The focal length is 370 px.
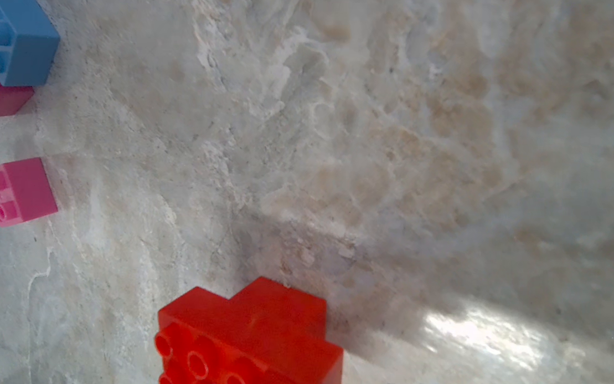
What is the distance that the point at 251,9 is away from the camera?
126mm

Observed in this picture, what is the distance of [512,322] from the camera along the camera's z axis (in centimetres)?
10.9

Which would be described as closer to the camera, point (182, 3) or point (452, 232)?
point (452, 232)

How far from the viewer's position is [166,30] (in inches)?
5.76

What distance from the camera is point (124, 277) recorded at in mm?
203

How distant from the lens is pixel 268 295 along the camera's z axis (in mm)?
139

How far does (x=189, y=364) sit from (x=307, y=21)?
0.108 meters

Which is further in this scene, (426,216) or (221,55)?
(221,55)

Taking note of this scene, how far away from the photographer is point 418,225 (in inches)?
4.56

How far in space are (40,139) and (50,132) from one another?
0.013 metres

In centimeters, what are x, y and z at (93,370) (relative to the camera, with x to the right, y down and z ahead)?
(-14.2, 11.0, 24.8)

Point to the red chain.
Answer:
(254, 349)

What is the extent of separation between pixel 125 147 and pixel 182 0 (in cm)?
7.1

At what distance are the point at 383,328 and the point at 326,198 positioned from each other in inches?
1.86

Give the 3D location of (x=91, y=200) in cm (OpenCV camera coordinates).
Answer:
(-11.5, 0.4, 20.0)

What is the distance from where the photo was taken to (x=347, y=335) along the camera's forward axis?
0.139 m

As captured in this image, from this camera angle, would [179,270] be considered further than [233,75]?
Yes

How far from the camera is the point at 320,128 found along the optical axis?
0.408ft
